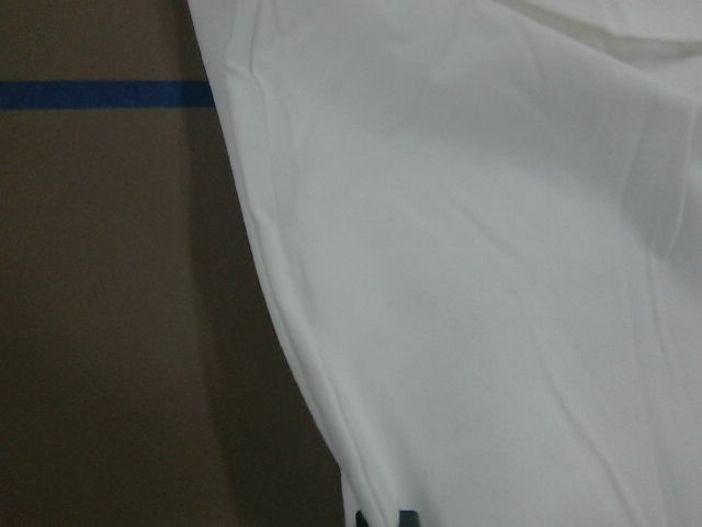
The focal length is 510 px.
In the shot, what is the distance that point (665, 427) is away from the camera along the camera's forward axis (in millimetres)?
215

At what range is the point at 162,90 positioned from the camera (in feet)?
0.60

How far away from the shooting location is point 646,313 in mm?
222

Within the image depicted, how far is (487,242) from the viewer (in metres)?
0.21

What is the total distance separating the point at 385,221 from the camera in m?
0.20

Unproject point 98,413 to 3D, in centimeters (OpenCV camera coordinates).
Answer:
(-8.1, 4.7, 16.3)

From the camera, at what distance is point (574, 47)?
0.752ft

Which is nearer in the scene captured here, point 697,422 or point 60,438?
point 60,438

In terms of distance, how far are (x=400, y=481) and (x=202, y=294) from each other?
0.307 ft

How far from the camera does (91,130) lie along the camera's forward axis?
0.575 feet

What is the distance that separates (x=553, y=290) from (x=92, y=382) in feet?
0.58

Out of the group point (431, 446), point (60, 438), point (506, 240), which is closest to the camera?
point (60, 438)

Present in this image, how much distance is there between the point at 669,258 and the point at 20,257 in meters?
0.26

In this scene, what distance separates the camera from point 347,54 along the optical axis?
203 mm

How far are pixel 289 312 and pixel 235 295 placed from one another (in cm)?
2.0

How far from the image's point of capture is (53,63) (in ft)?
0.58

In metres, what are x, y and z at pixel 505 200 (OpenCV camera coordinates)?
(0.064, -0.028, 0.214)

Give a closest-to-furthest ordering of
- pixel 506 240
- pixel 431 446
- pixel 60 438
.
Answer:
pixel 60 438
pixel 431 446
pixel 506 240

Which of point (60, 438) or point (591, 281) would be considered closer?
point (60, 438)

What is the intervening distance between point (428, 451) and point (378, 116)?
0.13 meters

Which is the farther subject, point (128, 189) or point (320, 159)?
point (320, 159)

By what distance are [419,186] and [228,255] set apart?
0.264ft

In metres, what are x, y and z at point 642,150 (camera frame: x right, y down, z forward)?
(0.133, -0.053, 0.233)
